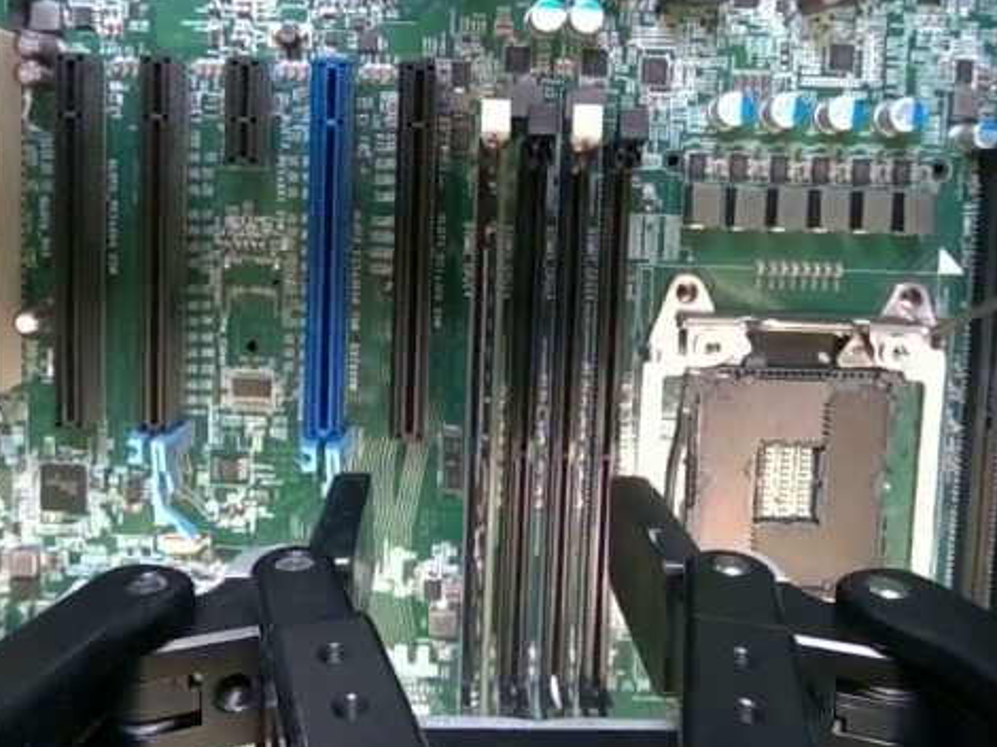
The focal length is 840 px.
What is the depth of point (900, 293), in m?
0.21
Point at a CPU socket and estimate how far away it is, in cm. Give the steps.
Position in the image: (790, 465)
Edges: (640, 423), (940, 444)
Size in pixels = √((940 - 640)² + (444 - 423)²) = 301 px
Real size ≈ 7.7 cm
Distance from the camera = focal length × real size / size in pixels = 840 × 7.7 / 301 = 21.5 cm
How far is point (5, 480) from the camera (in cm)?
21.1
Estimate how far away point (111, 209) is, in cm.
20.6
